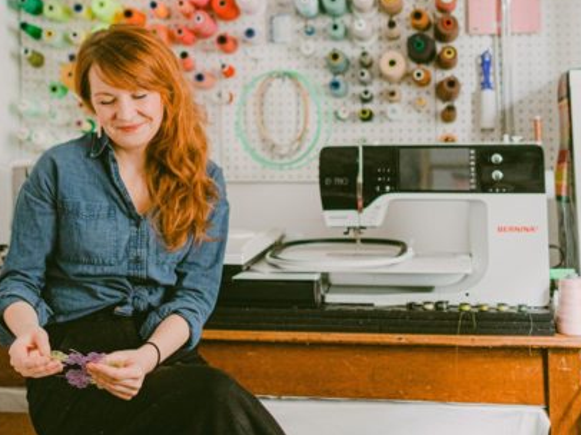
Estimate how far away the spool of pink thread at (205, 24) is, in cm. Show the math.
Opposite edges: (203, 10), (203, 38)
Real size: about 8.3 cm
Size in the image = 38 - 10 = 28 px
Focal length: about 810 px
Distance = focal length * real size / size in the image = 810 * 8.3 / 28 = 240.1 cm
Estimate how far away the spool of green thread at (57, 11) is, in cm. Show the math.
Opposite edges: (43, 13), (69, 13)
Real size: about 7.9 cm
Size in the image = 69 - 43 = 26 px
Distance = focal length * real size / size in the image = 810 * 7.9 / 26 = 246.1 cm
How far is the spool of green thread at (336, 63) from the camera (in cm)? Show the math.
Opposite edges: (336, 48), (336, 75)
Real size: about 7.8 cm
Size in the image = 75 - 48 = 27 px
Distance = focal length * real size / size in the image = 810 * 7.8 / 27 = 234.0 cm
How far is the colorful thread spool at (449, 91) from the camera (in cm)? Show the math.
Opposite edges: (448, 76), (448, 102)
Real size: about 7.6 cm
Size in the image = 102 - 76 = 26 px
Distance = focal length * real size / size in the image = 810 * 7.6 / 26 = 236.8 cm
